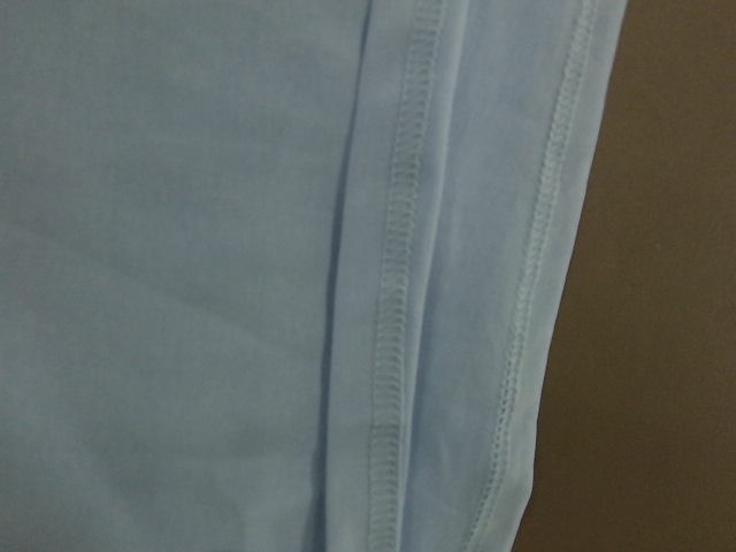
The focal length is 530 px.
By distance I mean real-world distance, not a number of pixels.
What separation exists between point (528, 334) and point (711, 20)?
0.120 m

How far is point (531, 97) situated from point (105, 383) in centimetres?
14.3

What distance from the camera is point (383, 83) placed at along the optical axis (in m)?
0.148

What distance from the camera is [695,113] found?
0.175 m

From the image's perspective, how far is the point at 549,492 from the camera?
17.5 cm

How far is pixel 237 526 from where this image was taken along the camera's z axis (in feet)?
0.486

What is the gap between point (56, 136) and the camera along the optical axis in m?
0.127

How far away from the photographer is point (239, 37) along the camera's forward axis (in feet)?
0.437

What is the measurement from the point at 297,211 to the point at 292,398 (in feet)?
0.171

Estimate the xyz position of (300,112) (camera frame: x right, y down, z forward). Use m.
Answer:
(-0.018, -0.043, 0.141)

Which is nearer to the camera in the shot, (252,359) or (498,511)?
(252,359)

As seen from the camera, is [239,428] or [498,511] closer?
[239,428]

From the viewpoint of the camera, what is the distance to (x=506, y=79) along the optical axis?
0.157 metres

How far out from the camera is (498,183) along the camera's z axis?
15.9cm

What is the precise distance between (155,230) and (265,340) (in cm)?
4.0

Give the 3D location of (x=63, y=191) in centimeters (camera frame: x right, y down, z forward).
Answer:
(-7.4, -2.0, 12.9)

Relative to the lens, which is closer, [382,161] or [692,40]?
[382,161]

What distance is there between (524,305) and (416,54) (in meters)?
0.080

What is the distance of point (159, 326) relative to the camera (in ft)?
0.444

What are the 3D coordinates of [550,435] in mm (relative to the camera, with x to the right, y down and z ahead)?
(59, 52, 173)

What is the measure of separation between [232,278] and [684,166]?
150mm
